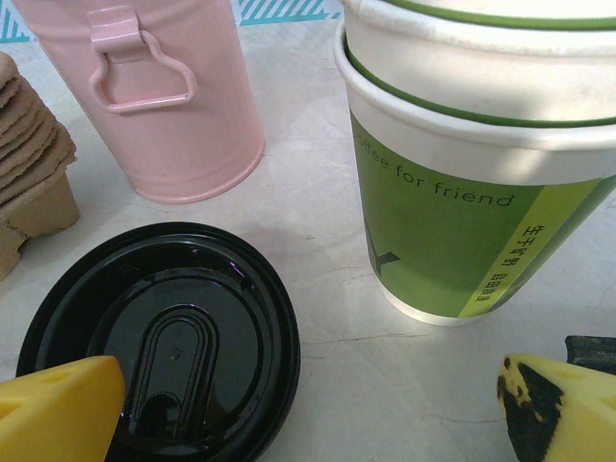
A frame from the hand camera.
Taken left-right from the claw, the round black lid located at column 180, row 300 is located 4.9 cm to the left.
